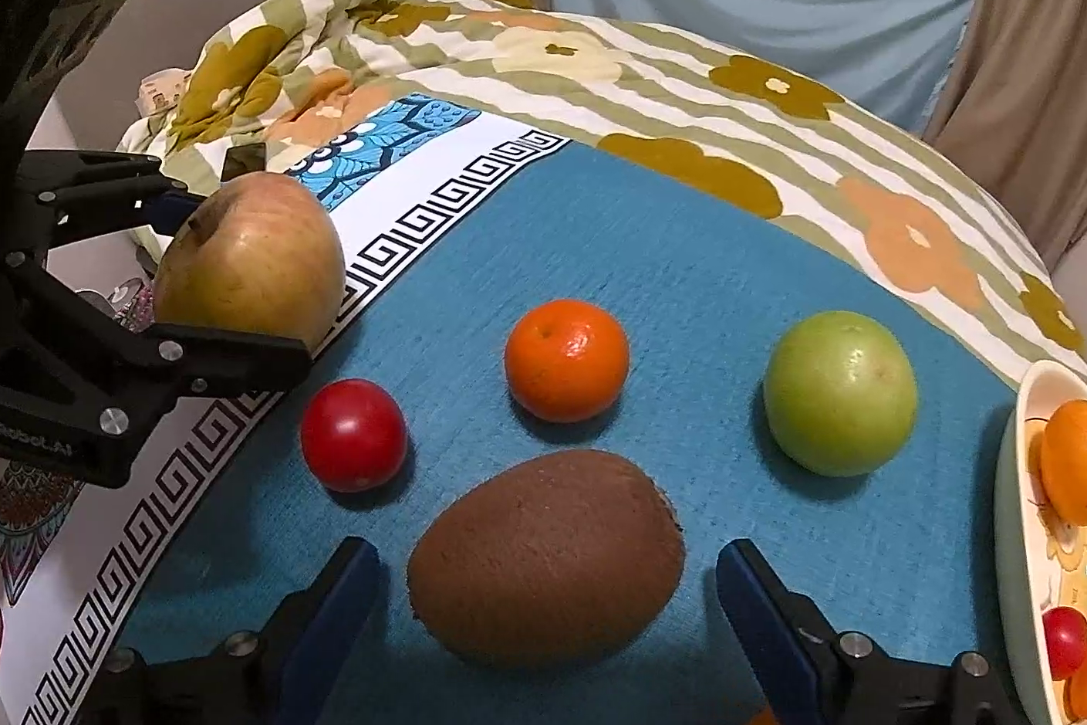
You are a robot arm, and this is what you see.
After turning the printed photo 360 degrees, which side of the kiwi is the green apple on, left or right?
right
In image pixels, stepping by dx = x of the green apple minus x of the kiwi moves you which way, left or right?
right
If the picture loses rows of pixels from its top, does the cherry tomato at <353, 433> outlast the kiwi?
no
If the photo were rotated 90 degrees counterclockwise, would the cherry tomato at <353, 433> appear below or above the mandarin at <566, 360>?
below
